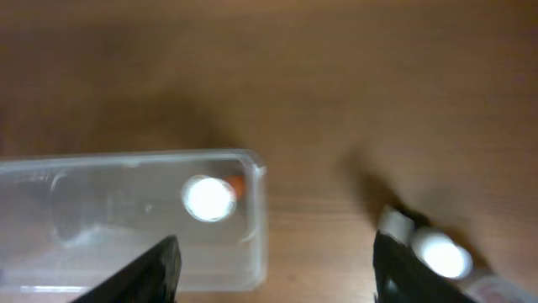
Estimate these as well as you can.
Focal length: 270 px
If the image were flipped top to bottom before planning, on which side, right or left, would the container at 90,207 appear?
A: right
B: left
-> B
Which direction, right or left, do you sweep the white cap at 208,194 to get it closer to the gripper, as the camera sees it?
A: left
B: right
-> B
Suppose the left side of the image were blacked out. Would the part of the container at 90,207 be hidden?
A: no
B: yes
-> B
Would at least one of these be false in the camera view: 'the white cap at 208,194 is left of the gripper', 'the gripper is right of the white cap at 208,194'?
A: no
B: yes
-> A
